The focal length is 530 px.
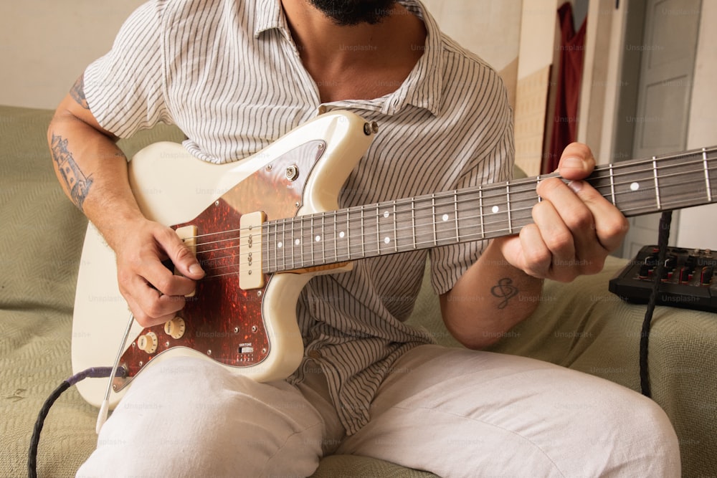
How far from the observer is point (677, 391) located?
74 centimetres

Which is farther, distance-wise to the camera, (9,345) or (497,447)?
(9,345)

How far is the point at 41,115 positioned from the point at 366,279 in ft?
3.55

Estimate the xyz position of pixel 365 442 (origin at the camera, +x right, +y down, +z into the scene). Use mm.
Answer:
(10, 292, 755)

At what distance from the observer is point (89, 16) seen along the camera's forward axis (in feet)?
6.25

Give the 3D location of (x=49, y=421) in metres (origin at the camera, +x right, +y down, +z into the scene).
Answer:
(-0.46, 0.27, 0.78)

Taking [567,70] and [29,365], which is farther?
[567,70]

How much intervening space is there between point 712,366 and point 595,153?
2.25 meters

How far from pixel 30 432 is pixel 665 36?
2753mm

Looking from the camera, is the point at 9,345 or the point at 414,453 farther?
the point at 9,345

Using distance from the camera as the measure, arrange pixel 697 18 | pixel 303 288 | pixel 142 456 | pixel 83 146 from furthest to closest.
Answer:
pixel 697 18 → pixel 83 146 → pixel 303 288 → pixel 142 456

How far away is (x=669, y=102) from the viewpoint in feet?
7.64

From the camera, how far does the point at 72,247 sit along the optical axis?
1253mm

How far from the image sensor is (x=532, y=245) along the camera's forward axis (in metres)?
0.55

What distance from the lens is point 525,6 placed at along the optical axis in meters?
1.97

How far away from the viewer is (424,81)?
0.83 m

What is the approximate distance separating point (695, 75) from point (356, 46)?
1.76m

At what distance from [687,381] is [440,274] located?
379 mm

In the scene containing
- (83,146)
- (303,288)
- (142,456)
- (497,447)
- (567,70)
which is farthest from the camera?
(567,70)

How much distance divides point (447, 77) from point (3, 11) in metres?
1.79

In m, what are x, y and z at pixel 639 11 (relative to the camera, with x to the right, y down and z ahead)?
(1.36, -1.10, 2.55)

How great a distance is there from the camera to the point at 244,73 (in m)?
0.87

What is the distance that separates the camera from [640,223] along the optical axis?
2684 millimetres
